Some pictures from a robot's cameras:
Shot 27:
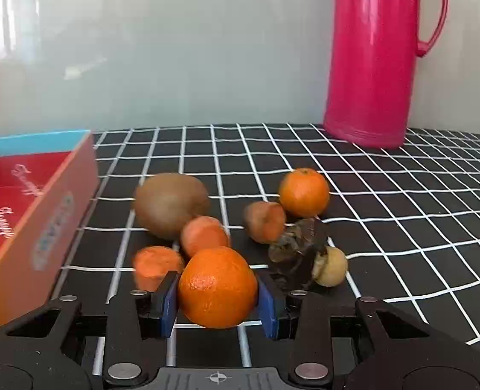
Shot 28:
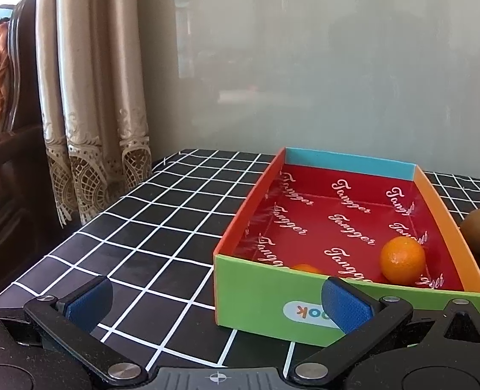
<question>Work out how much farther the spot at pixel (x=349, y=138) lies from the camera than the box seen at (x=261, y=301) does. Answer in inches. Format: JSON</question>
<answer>{"answer_in": 14.6}</answer>
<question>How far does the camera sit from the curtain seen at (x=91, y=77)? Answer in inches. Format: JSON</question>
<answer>{"answer_in": 19.7}</answer>
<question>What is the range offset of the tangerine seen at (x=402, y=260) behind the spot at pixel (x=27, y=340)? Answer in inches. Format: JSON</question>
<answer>{"answer_in": 5.6}</answer>
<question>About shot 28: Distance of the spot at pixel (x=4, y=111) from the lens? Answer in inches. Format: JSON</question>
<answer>{"answer_in": 21.1}</answer>
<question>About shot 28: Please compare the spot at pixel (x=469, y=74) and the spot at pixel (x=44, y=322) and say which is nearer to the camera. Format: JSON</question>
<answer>{"answer": "spot at pixel (x=44, y=322)"}</answer>
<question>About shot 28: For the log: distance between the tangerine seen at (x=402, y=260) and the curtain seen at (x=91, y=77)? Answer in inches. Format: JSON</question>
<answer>{"answer_in": 21.5}</answer>
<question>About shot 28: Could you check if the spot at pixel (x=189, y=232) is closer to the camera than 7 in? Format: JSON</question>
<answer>{"answer": false}</answer>
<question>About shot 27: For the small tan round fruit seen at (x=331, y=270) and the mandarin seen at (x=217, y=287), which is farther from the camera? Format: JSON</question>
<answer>{"answer": "small tan round fruit"}</answer>
